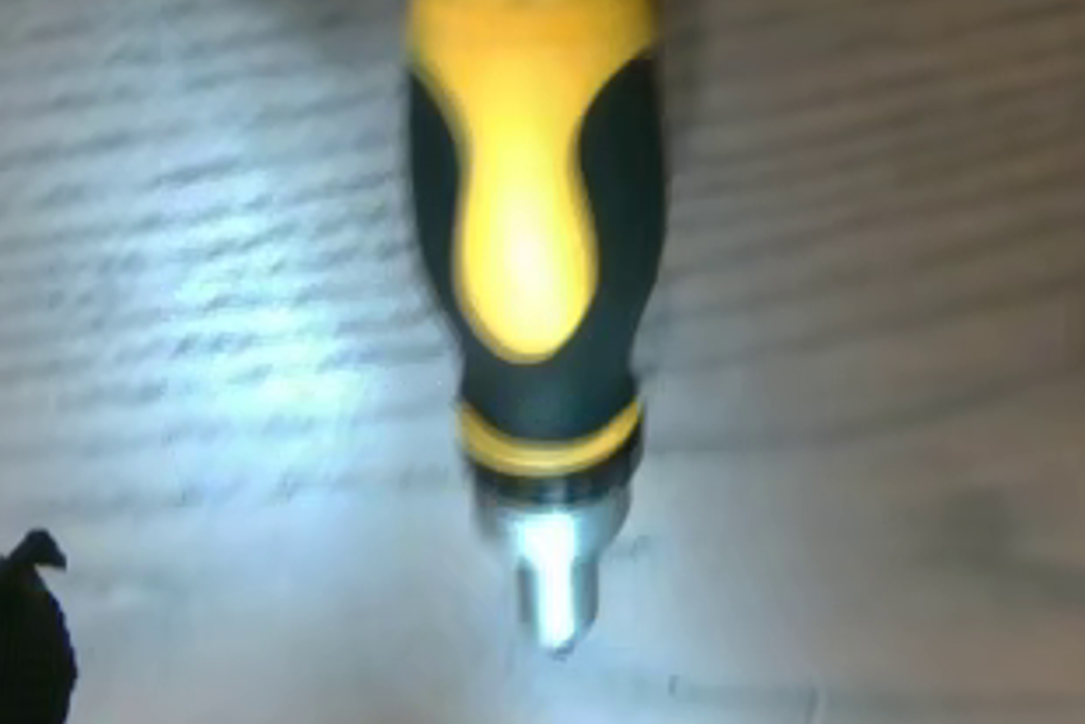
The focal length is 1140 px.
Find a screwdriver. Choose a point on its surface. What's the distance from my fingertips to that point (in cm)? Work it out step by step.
Where the fingertips would meet: pixel (596, 652), depth ≈ 9.5 cm
Screwdriver: pixel (533, 117), depth ≈ 11.3 cm
Ahead = object depth − fingertip depth = 11.3 − 9.5 = 1.8 cm
Right of the fingertips ≈ -0.6 cm
Down from the fingertips ≈ -4.7 cm
Total distance = √(ahead² + right² + down²) = √(1.8² + (-0.6)² + (-4.7)²) = 5.1 cm
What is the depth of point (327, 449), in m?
0.17
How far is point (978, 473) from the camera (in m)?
0.18
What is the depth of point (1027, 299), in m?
0.16
